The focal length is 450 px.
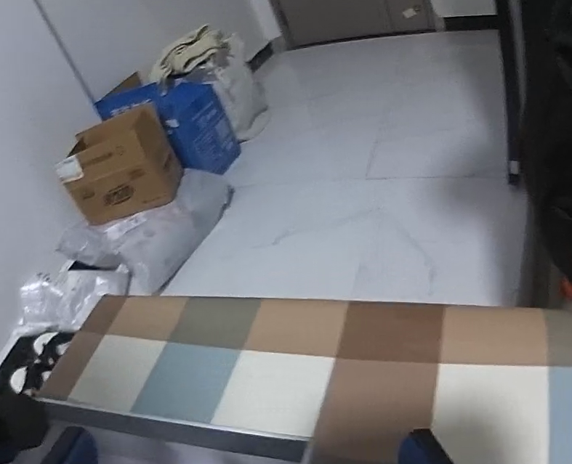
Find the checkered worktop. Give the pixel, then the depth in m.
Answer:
[493,390], 0.209 m

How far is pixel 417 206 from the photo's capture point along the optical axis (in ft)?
3.369

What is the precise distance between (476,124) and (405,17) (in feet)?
3.802

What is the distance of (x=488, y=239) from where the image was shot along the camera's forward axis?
883 millimetres

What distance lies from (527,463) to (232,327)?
208 mm

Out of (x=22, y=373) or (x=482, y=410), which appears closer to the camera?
(x=482, y=410)

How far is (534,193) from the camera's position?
438 mm

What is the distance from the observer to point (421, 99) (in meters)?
1.479

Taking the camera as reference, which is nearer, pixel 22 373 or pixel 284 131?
pixel 22 373

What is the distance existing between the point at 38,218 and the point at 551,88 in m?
1.149

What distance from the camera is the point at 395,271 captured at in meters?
0.891

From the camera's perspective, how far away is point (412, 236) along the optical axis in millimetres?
955

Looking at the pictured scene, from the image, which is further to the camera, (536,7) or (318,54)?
(318,54)

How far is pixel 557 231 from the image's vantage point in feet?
1.283

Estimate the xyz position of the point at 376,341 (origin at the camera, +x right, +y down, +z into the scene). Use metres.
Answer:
(0.055, 0.064, 0.259)

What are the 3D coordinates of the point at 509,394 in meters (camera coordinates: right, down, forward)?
(0.119, 0.079, 0.203)

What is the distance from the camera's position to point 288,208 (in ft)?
3.822

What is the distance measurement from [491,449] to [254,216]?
1.026m
